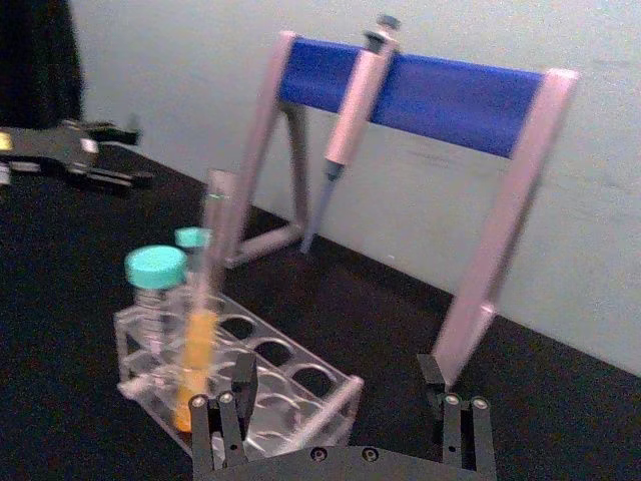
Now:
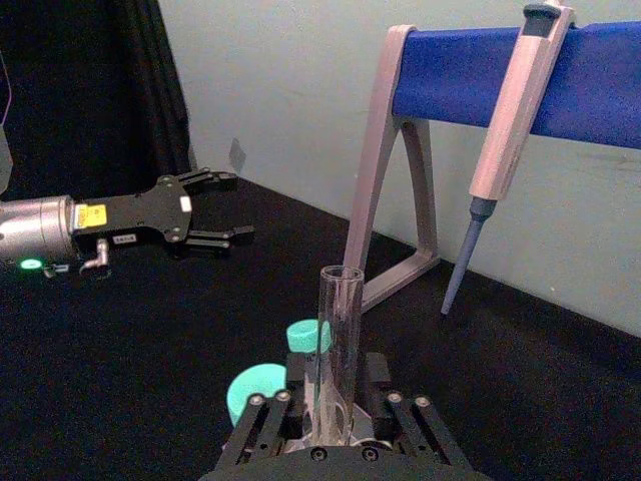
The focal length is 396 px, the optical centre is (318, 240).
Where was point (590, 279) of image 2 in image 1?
[415, 247]
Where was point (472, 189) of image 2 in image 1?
[326, 154]
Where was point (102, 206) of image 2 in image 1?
[3, 134]
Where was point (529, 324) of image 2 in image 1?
[370, 278]
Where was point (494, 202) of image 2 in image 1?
[342, 167]
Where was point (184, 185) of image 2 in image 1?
[88, 131]
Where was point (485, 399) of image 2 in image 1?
[330, 322]
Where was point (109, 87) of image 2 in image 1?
out of view
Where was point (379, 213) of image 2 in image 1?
[262, 189]
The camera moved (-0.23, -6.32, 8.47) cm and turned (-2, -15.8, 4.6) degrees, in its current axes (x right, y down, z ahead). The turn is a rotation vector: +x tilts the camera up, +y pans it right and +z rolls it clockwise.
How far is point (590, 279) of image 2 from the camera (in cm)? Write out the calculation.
Match in image 1: (415, 247)
Lens distortion: small
Corrected for the turn = (415, 247) rotated by (2, 15.8, -4.6) degrees = (542, 220)
Shift in y = 220 - 279 = -59 px
Pixels from centre = 220 - 240 = -20 px
Depth = (focal length * move down - pixels from centre * move ahead) / shift = (396 * (-6.32) - (-20) * 8.47) / (-59) = (-2502.72 - (-169.4)) / (-59) = -2333.32 / (-59) = 39.5 cm
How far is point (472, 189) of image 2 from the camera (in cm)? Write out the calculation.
Match in image 1: (326, 154)
Lens distortion: small
Corrected for the turn = (326, 154) rotated by (2, 15.8, -4.6) degrees = (431, 130)
Shift in y = 130 - 189 = -59 px
Pixels from centre = 130 - 240 = -110 px
Depth = (focal length * move down - pixels from centre * move ahead) / shift = (396 * (-6.32) - (-110) * 8.47) / (-59) = (-2502.72 - (-931.7)) / (-59) = -1571.02 / (-59) = 26.6 cm
